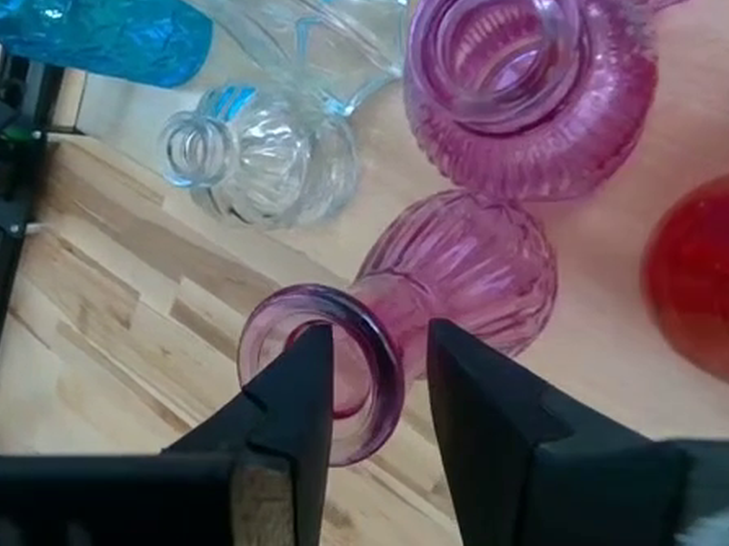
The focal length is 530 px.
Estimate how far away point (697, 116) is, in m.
0.184
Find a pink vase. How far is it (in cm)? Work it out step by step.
Position in the image: (532, 57)
Edge pixels: (406, 79), (656, 79)
Apparent span = 656 - 406 = 250 px
Actual span ~ 5.9 cm
Depth = focal length * actual span / apparent span = 530 * 5.9 / 250 = 12.5 cm
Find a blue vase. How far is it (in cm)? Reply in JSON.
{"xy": [136, 39], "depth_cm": 24.1}
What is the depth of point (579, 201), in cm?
20.4
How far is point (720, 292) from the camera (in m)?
0.145
